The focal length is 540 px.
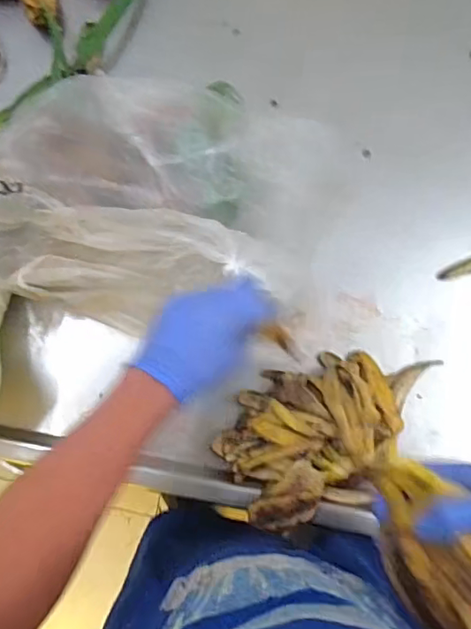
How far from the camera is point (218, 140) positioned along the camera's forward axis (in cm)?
62.4

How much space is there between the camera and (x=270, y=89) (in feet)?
2.465

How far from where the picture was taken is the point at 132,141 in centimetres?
60.2

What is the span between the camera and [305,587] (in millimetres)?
375

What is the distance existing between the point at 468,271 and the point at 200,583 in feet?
1.646

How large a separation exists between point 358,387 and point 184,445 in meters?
0.228

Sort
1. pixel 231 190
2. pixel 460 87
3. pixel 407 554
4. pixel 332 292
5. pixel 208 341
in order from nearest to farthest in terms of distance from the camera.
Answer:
pixel 407 554
pixel 208 341
pixel 231 190
pixel 332 292
pixel 460 87

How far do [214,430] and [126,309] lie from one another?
0.634ft

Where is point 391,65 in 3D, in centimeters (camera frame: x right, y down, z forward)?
(20.9, -33.8, 78.2)

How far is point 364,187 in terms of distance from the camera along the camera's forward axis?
0.732 metres

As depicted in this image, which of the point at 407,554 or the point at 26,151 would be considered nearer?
the point at 407,554

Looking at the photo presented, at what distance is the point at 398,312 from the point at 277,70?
365 millimetres

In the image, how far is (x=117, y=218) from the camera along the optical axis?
570mm

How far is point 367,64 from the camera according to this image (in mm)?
784

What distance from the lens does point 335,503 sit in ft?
2.100

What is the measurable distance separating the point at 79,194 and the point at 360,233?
14.08 inches

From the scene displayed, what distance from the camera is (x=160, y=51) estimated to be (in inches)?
28.92

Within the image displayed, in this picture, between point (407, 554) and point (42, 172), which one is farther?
point (42, 172)

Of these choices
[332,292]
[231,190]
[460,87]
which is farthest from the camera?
[460,87]

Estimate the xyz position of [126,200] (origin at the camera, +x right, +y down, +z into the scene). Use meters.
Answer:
(-0.124, -0.128, 0.605)

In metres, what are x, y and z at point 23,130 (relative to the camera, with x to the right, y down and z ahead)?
(-0.225, -0.194, 0.556)

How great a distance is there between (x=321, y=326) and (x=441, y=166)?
0.880ft

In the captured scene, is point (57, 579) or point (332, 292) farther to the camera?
point (332, 292)
